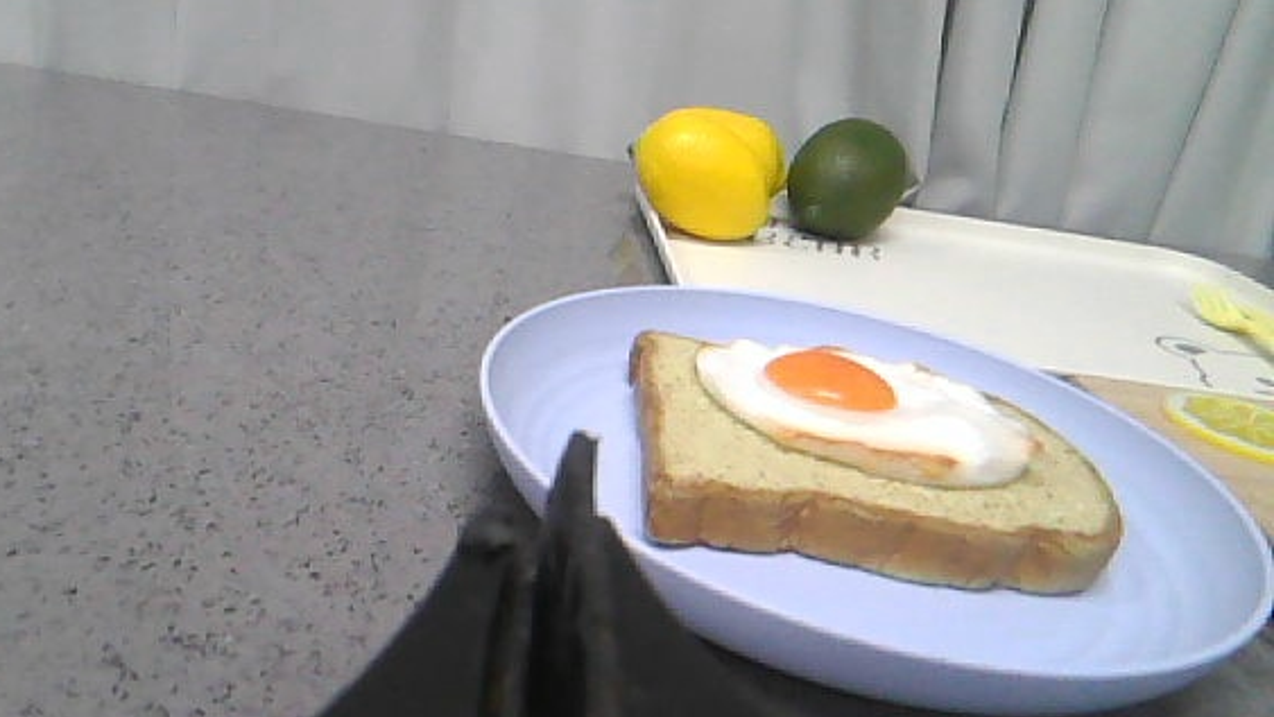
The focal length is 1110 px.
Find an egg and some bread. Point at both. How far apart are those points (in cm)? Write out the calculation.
Egg: pixel (894, 419), depth ≈ 33.3 cm
Bread: pixel (1039, 532), depth ≈ 30.7 cm
Difference across the image ≈ 4.3 cm
Depth difference = 33.3 - 30.7 = 2.6 cm
Straight-line distance = √(difference across the image² + depth difference²) = √(4.3² + 2.6²) = 5.0 cm
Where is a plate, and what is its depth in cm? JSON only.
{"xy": [1180, 595], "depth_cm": 30.8}
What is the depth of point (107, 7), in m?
0.736
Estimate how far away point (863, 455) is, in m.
0.317
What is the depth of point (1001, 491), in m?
0.322
